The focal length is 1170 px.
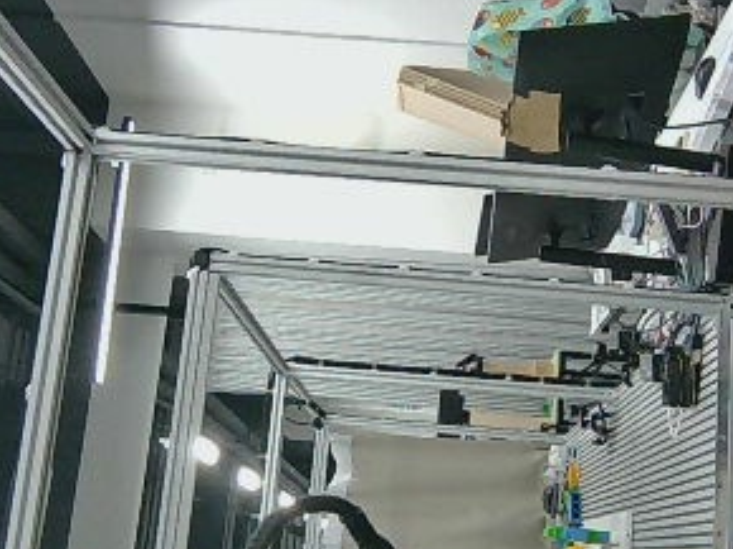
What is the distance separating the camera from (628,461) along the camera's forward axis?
283.5 centimetres

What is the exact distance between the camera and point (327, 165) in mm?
1451

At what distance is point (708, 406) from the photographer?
204.9cm

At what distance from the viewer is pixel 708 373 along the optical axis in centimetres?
207.3

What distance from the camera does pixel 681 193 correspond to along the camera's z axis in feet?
4.628

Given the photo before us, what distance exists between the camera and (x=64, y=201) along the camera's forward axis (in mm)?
1427

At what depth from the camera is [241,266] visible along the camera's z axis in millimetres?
2095

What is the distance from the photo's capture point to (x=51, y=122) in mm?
1336
